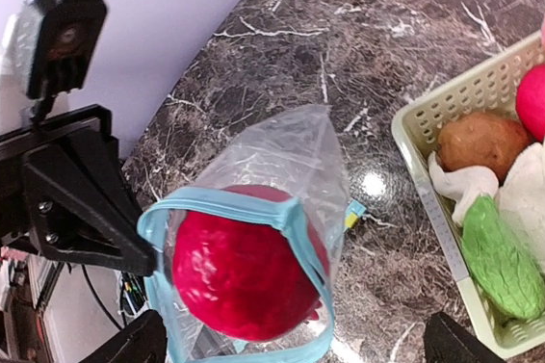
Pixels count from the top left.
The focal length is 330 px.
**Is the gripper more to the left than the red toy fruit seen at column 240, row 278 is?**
no

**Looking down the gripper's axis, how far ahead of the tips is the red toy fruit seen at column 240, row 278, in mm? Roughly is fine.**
That'd be 27 mm.

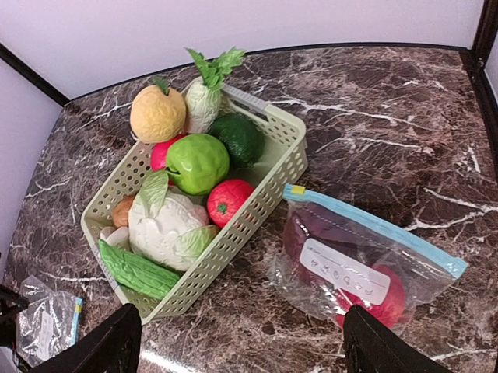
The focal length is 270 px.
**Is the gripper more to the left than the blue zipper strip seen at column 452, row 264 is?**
yes

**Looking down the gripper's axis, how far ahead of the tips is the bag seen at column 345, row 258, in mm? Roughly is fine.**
That'd be 105 mm.

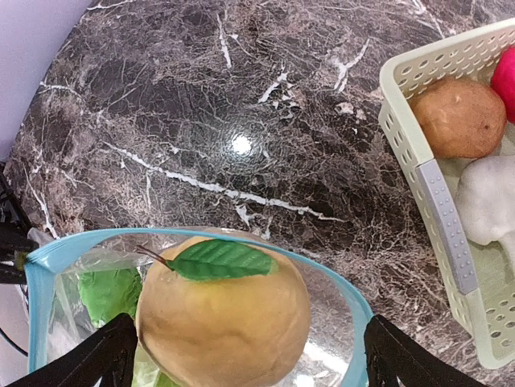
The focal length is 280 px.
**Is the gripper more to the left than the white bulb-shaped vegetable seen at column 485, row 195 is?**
yes

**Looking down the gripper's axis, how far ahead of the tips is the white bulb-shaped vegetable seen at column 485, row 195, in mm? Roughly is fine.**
That'd be 78 mm.

